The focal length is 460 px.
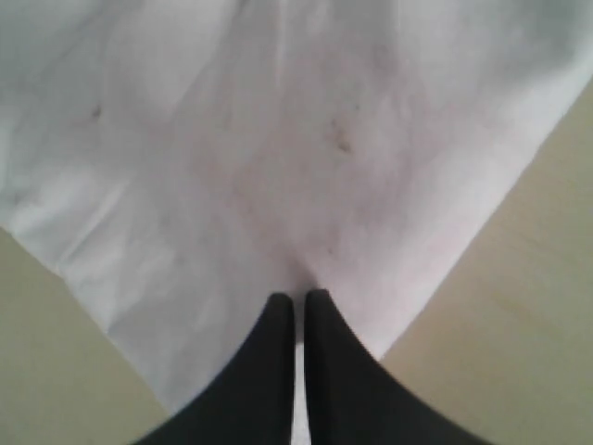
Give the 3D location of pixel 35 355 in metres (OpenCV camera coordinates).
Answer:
(-0.124, 0.072, 0.221)

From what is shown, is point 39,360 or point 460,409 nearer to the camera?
point 460,409

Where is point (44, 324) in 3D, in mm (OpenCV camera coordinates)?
(-119, 57, 220)

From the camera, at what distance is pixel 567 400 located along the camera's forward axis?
13.9cm

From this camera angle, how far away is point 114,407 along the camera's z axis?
201mm

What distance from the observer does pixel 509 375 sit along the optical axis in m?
0.145

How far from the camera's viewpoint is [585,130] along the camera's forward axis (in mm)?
143

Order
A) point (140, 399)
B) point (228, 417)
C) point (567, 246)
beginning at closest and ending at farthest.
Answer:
1. point (228, 417)
2. point (567, 246)
3. point (140, 399)

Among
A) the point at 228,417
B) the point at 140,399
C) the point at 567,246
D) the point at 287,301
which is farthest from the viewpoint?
the point at 140,399

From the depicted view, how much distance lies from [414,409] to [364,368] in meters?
0.014

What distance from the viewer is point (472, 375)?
5.88 inches

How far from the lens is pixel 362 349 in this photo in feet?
0.286

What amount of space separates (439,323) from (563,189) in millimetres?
58

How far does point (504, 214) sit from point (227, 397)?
11.3 cm

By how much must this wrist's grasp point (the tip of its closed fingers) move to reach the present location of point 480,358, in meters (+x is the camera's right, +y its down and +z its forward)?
(0.058, 0.016, 0.029)

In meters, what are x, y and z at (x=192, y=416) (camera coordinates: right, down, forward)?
(-0.015, 0.031, 0.067)

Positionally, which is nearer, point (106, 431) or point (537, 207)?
point (537, 207)

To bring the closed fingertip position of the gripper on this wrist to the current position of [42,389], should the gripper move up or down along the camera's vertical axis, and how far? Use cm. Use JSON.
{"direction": "down", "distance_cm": 5.3}

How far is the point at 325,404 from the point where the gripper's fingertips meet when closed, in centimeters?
4.9

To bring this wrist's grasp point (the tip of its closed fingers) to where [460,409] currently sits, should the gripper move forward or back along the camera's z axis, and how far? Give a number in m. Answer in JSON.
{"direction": "forward", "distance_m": 0.030}

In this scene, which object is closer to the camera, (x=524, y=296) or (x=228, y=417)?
(x=228, y=417)

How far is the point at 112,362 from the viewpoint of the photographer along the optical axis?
203 mm

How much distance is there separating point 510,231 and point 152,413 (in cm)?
15.8

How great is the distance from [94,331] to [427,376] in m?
0.146

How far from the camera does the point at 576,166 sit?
0.468ft

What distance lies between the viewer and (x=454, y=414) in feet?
0.494

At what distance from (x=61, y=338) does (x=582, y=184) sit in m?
0.221
